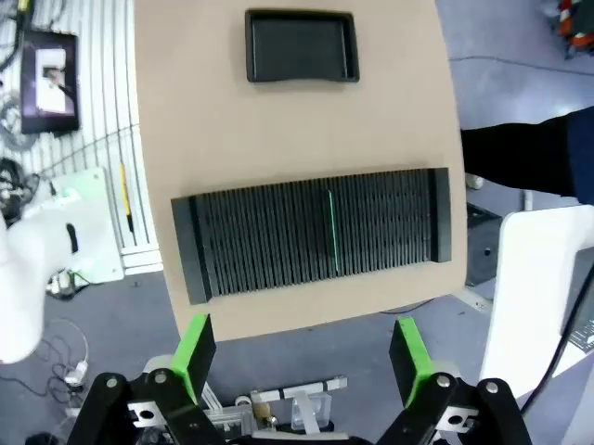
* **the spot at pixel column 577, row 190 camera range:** 64.3 cm
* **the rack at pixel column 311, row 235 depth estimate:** 56.3 cm
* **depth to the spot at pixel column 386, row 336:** 169.6 cm
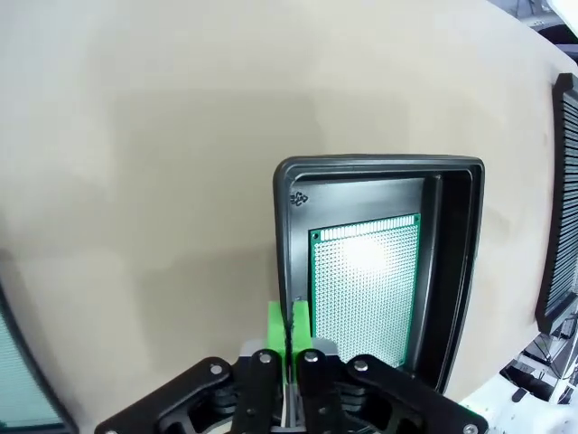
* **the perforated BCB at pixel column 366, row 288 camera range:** 17.7 cm
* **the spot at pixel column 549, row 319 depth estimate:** 46.0 cm
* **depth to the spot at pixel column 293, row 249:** 15.2 cm
